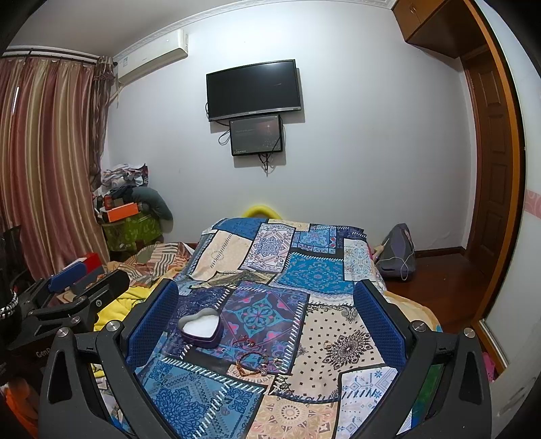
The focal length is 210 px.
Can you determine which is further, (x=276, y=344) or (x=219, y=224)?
(x=219, y=224)

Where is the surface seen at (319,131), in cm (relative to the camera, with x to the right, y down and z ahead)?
(41.9, -68.6, 141.3)

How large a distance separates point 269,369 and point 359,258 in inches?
23.77

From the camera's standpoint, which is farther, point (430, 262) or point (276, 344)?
point (430, 262)

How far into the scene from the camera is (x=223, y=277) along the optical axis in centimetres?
71.2

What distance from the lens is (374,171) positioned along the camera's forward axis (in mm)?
1419

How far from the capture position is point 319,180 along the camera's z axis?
60.39 inches

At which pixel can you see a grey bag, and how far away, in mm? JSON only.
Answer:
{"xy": [397, 253], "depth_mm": 1318}

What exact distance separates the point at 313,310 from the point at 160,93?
6.841 feet

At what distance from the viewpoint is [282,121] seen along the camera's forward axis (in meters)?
1.438

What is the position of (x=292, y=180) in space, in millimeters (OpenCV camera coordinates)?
(223, -328, 1574)

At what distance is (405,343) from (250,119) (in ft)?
5.206

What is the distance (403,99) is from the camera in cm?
117.2

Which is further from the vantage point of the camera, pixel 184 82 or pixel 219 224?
pixel 184 82

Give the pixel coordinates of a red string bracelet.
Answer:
(244, 343)

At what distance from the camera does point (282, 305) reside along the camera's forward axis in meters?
0.470

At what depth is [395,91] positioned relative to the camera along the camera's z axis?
116.5cm

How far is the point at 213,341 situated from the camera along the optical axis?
0.360 metres

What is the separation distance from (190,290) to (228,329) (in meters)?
0.219
